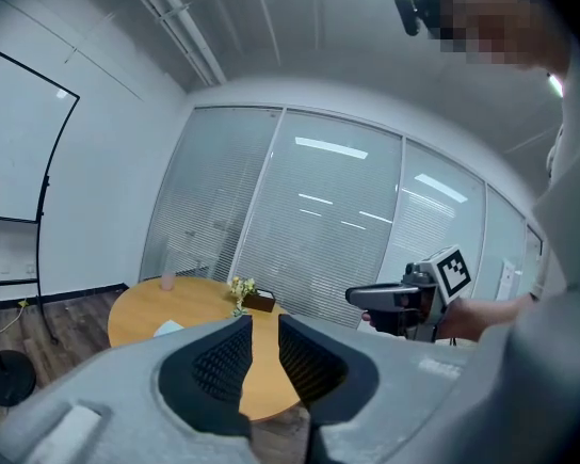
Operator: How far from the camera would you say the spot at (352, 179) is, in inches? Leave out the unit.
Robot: 49
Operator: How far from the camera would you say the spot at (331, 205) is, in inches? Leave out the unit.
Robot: 49
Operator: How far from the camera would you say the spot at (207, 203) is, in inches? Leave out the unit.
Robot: 53
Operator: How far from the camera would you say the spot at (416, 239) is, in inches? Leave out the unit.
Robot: 47
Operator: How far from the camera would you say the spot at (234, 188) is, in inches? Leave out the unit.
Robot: 52
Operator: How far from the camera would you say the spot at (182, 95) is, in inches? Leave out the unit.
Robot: 56
